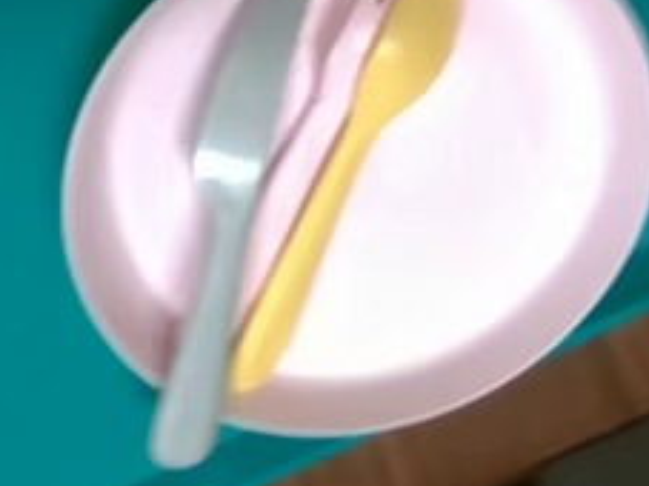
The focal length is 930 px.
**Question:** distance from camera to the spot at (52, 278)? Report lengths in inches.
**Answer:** 11.9 in

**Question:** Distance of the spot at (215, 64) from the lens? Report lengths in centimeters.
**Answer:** 26.7 cm

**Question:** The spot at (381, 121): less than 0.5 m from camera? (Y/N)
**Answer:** Y

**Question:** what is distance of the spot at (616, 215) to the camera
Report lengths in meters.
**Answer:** 0.313 m

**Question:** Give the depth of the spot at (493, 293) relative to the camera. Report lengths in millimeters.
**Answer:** 333 mm

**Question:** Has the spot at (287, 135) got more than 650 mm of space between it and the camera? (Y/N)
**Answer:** N

